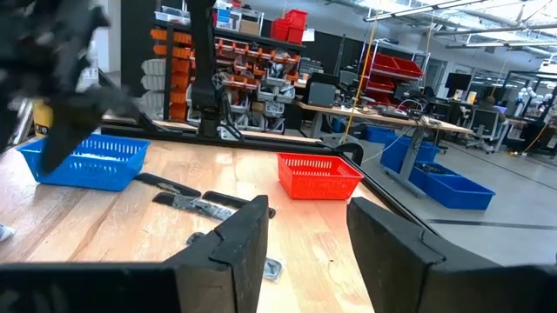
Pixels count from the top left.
camera distance difference pixel <514, 130> vs pixel <276, 260> (cm) ... 500
camera range to pixel <372, 280> (cm) ... 8
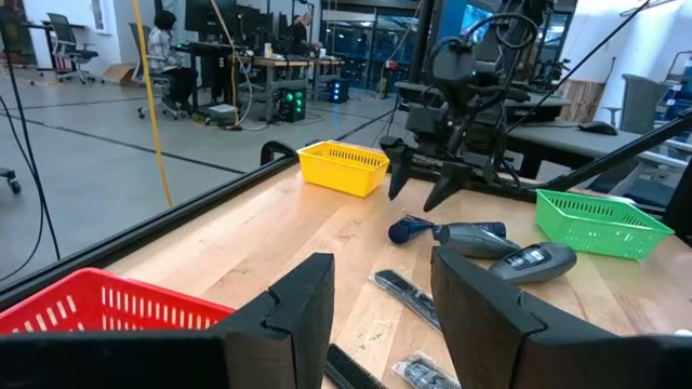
camera distance difference pixel <354, 358> vs pixel <265, 326> (cm) ... 24
camera range to pixel <174, 32> (cm) ... 354
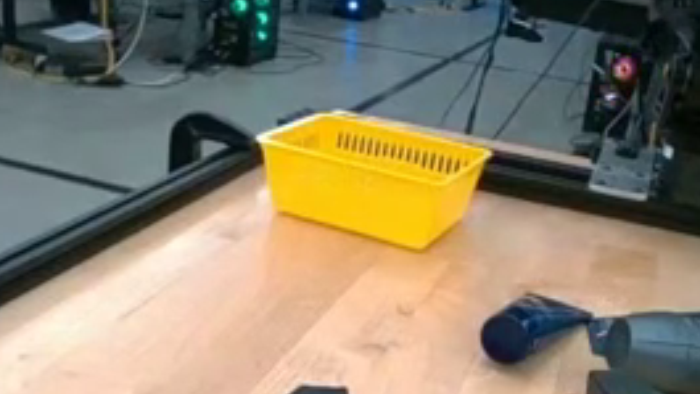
camera distance difference pixel <59, 120> vs pixel <450, 204> (cm) ... 261
camera range to pixel <342, 189> (cm) ... 63
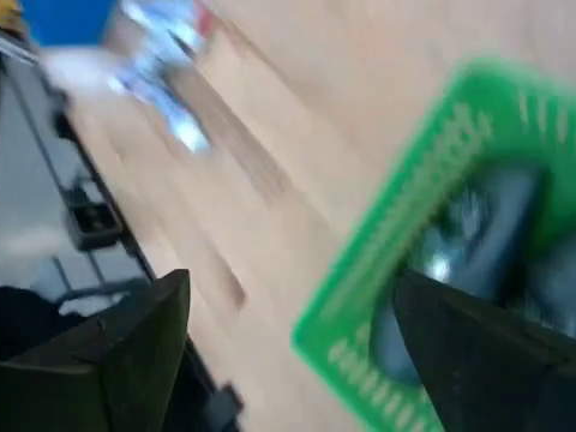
camera distance difference pixel <241, 333> vs pixel <517, 69> (cm) ... 13
camera range to pixel <219, 179> (cm) ... 33
